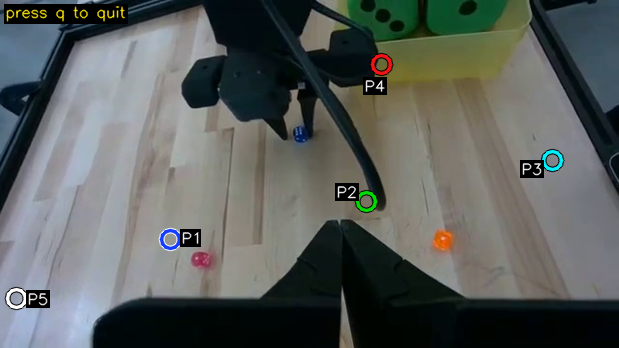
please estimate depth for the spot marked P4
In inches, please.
13.5

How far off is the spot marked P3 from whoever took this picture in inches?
11.2

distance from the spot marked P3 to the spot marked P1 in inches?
15.6

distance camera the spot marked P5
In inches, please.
14.6

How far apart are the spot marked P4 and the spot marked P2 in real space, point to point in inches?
5.9

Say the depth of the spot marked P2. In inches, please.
12.4

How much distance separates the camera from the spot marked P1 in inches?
13.9

